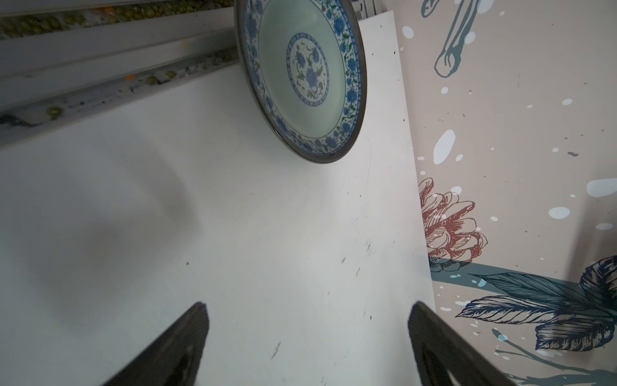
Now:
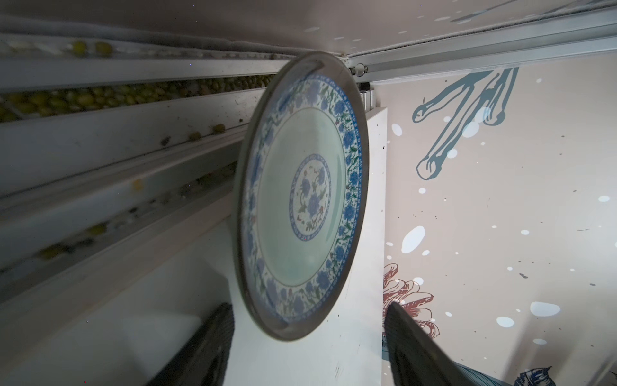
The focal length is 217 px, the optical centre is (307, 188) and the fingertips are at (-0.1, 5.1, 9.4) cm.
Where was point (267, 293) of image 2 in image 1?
[277, 121]
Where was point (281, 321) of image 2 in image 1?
[292, 142]
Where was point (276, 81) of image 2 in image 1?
out of view
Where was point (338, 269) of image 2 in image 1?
[345, 138]
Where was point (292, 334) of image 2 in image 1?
[309, 155]
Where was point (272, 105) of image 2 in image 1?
out of view
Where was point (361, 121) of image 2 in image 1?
[348, 7]
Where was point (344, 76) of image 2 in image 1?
out of view
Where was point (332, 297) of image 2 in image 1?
[340, 153]
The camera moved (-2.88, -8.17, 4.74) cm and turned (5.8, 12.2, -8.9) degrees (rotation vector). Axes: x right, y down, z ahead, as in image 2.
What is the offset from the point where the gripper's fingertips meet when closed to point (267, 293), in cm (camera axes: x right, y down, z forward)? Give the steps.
In image 1: (277, 121)
Lens distortion: small, but non-square pixels can throw off triangulation
Depth ~ 10.4 cm
Right of the camera ~ -1.9 cm
Down from the camera ~ 4.7 cm
From the fingertips = (right, down, depth) - fingertips = (-1.9, 4.7, 10.4) - (-0.1, 5.1, 9.4) = (-1.8, -0.4, 1.0) cm
Would the fingertips close on that exact spot? maybe
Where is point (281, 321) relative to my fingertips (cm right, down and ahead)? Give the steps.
In image 1: (292, 142)
Lens distortion: small
Without the rotation = (292, 142) rotated by (-5.8, -12.2, 8.9) degrees = (251, 158)
Disparity in y = 158 - 321 = -163 px
Pixels from centre = 158 - 188 = -30 px
Depth = (focal length * move down - pixels from centre * move ahead) / disparity = (217 * (-8.17) - (-30) * 4.74) / (-163) = (-1772.89 - (-142.2)) / (-163) = -1630.69 / (-163) = 10.0 cm
Right of the camera ~ -1.2 cm
Down from the camera ~ 5.7 cm
From the fingertips = (right, down, depth) - fingertips = (-1.2, 5.7, 10.0) - (-0.1, 5.1, 9.4) = (-1.1, 0.6, 0.6) cm
Would the fingertips close on that exact spot? yes
